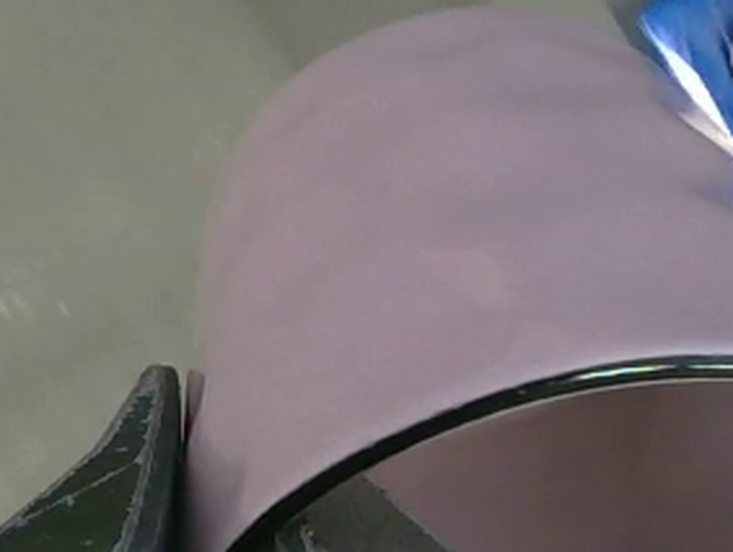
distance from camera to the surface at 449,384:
8.7 centimeters
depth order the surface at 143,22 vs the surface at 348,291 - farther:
the surface at 143,22
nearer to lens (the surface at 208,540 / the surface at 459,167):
the surface at 208,540
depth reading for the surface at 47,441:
28.3 centimeters
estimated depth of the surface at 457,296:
9.5 centimeters
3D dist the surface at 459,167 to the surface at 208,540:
4.8 centimeters
